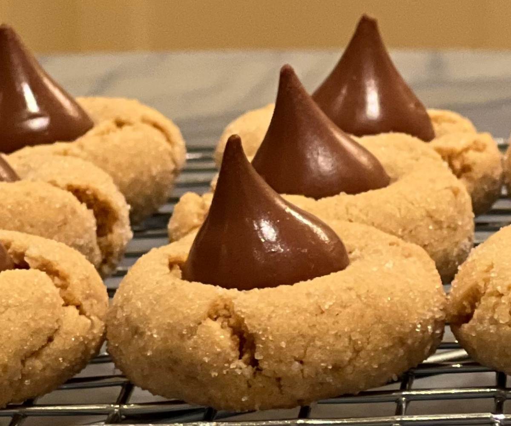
Q1. The chocolate kiss candy at (258, 234) vs the surface at (341, 179), which is nearer the lens?
A1. The chocolate kiss candy at (258, 234).

Q2. Estimate the camera's range to the golden brown cookie at (278, 326).
A2. ~211mm.

Q3. i need the depth for the surface at (488, 317)
A3. ~216mm.

